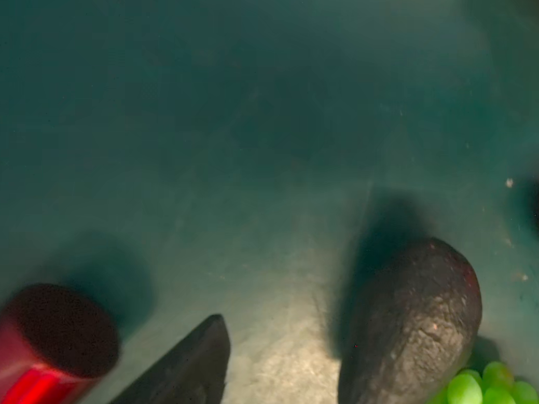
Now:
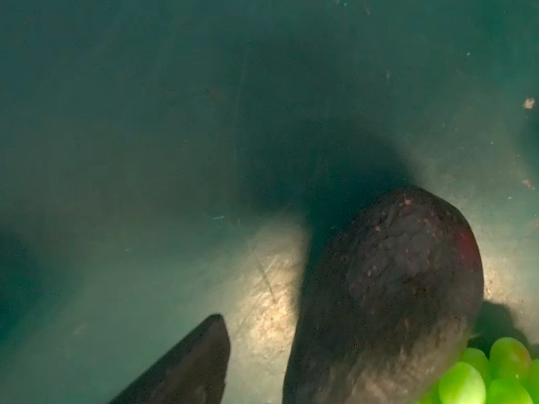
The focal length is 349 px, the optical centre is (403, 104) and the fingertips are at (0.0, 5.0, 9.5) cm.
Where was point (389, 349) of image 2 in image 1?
[422, 341]
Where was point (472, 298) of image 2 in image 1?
[475, 317]
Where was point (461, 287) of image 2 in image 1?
[469, 305]
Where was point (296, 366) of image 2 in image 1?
[352, 363]
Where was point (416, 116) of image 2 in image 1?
[431, 188]
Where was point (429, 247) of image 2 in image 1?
[449, 276]
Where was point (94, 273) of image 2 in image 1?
[197, 292]
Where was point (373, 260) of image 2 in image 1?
[412, 284]
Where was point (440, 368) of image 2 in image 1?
[452, 371]
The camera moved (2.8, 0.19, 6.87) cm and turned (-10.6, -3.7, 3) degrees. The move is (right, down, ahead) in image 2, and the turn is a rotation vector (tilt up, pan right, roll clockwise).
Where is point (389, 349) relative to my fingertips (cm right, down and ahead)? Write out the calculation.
Same point in image 1: (422, 341)
Lens distortion: small
Without the rotation = (422, 341) rotated by (10.6, 3.7, -3) degrees = (451, 256)
Shift in y = 256 - 349 = -93 px
Pixels from centre = 256 - 104 = 152 px
Depth = (focal length * move down - pixels from centre * move ahead) / shift = (349 * 0.19 - 152 * 6.87) / (-93) = (66.31 - 1044.24) / (-93) = -977.93 / (-93) = 10.5 cm
Right of the camera ≈ -0.4 cm
Down from the camera ≈ 6.9 cm
Offset = (right, down, depth) - fingertips = (-0.4, 6.9, 10.5) - (0.0, 5.0, 9.5) = (-0.4, 1.9, 1.0) cm
Between the fingers? no
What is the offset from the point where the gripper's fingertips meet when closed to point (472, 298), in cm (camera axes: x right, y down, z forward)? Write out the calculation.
Same point in image 1: (475, 317)
Lens distortion: small, but non-square pixels can throw off triangulation
Estimated depth ≈ 11.8 cm
Right of the camera ≈ 2.3 cm
Down from the camera ≈ 6.1 cm
Offset = (right, down, depth) - fingertips = (2.3, 6.1, 11.8) - (0.0, 5.0, 9.5) = (2.3, 1.1, 2.3) cm
Between the fingers? no
